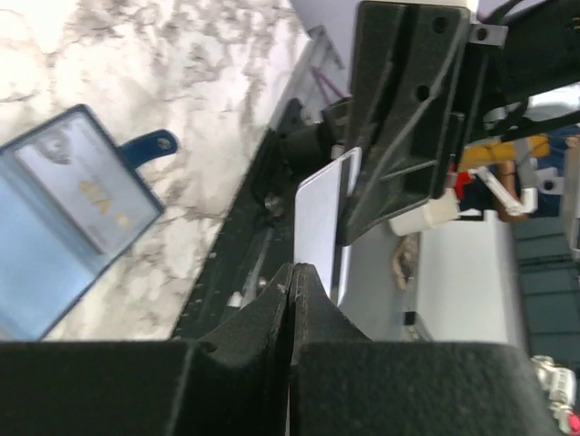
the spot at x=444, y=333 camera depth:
231.8cm
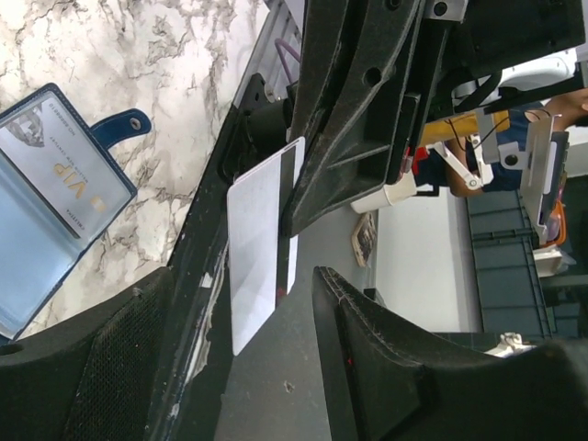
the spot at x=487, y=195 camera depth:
263.5cm
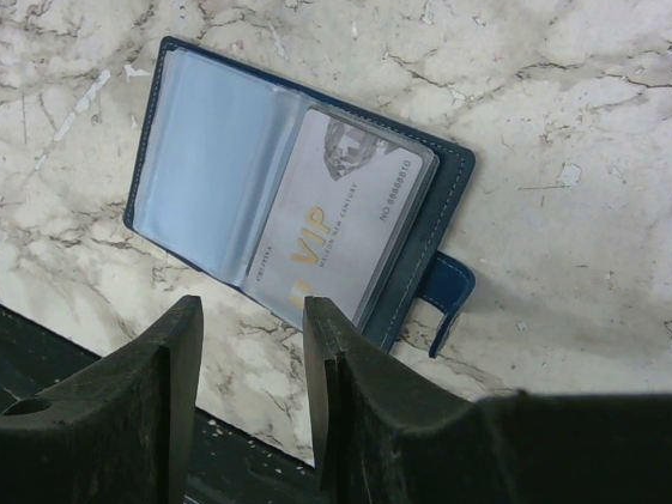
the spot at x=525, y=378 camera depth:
21.0cm
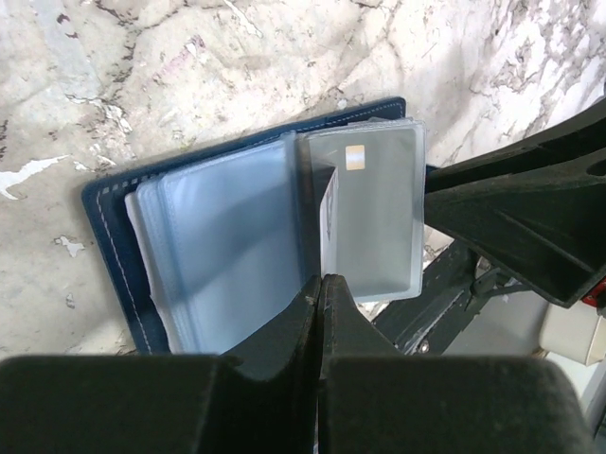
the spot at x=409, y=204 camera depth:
18.8cm
